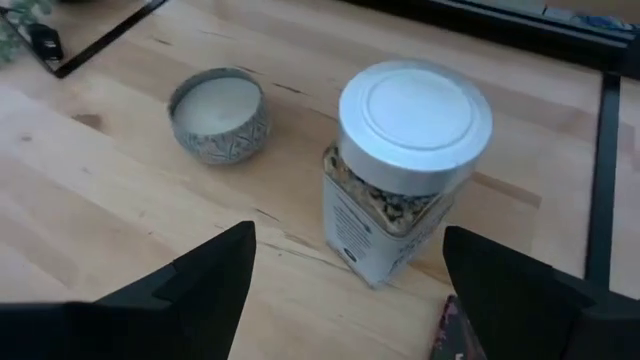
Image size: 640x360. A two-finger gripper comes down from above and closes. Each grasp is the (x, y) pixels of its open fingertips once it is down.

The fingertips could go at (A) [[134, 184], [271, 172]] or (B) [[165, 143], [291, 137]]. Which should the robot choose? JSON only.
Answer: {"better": "B", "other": "slips"}

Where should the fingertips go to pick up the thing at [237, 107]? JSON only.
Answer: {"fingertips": [[166, 151], [282, 109]]}

